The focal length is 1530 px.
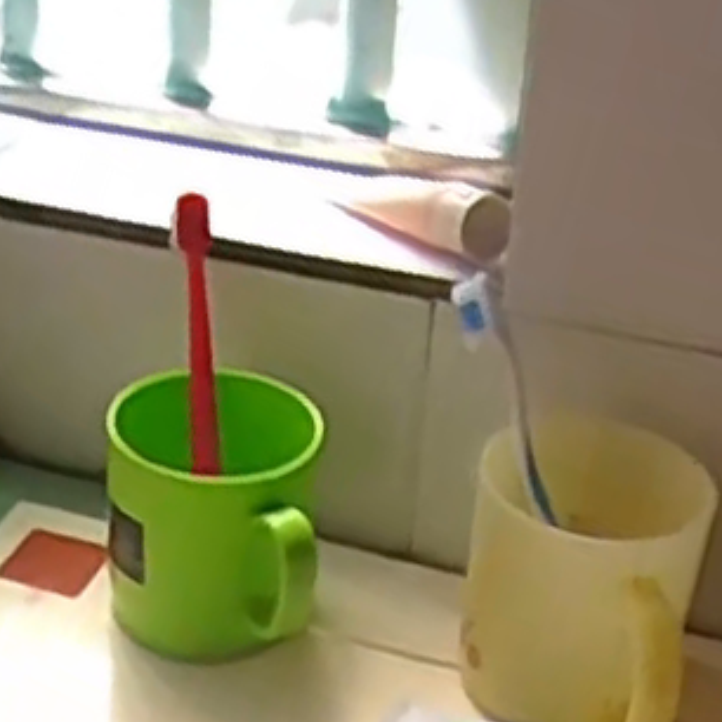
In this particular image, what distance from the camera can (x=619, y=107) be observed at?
547 millimetres

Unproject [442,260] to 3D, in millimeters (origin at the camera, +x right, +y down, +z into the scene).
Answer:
(34, -41, 637)

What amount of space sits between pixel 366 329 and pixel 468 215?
0.246 ft

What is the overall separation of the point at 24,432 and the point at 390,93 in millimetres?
235

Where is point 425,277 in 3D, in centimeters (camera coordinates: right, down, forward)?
(2.7, -3.5, 63.7)

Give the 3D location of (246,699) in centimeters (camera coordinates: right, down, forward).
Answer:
(-4.4, 13.0, 57.9)

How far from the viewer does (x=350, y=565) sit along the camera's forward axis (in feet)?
2.21

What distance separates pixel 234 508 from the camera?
578mm

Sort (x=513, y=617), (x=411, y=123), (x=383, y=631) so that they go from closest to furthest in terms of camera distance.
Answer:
(x=513, y=617)
(x=383, y=631)
(x=411, y=123)

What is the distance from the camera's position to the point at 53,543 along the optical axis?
0.67 m

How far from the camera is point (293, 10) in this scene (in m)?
0.73

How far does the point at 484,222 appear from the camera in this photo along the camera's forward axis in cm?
62.3

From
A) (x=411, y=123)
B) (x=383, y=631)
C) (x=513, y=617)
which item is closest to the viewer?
(x=513, y=617)

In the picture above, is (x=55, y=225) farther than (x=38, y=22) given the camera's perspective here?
No

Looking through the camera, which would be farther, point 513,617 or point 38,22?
point 38,22

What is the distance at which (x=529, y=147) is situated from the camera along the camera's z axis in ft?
1.90

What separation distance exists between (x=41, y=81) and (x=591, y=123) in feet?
1.08

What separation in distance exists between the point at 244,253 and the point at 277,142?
10.2 centimetres

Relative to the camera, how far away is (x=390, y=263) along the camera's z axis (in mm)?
644

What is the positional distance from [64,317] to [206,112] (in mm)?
134

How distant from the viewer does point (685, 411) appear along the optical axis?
2.033 ft

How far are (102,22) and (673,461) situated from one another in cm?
35.9
